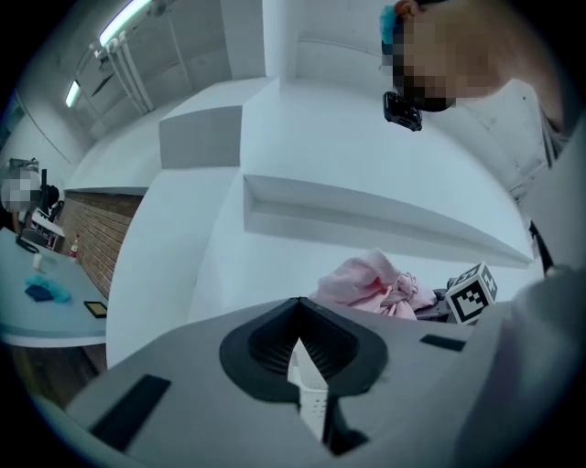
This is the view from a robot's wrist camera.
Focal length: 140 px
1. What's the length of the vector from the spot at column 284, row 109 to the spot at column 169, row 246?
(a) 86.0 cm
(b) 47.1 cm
a
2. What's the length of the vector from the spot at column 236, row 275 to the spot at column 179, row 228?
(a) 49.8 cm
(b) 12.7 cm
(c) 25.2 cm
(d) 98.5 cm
c
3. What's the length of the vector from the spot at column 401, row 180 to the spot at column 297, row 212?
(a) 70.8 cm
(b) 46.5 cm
b
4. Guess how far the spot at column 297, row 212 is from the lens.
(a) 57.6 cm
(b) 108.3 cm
a
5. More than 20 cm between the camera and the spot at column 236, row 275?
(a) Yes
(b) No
a
